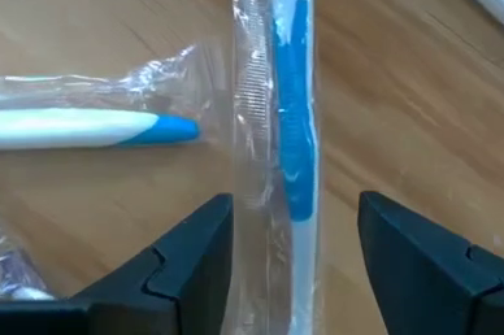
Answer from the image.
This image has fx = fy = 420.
Prompt: In the tool frame, what's the up-or-down component of the offset to the white brush at <34, 131> from the tool axis? In cm, please.
Response: Shift 1.8 centimeters up to line up.

Prompt: teleop check: sideways distance from claw to the white brush at <34, 131>? In cm, please.
Response: It comes to 7.0 centimeters left.

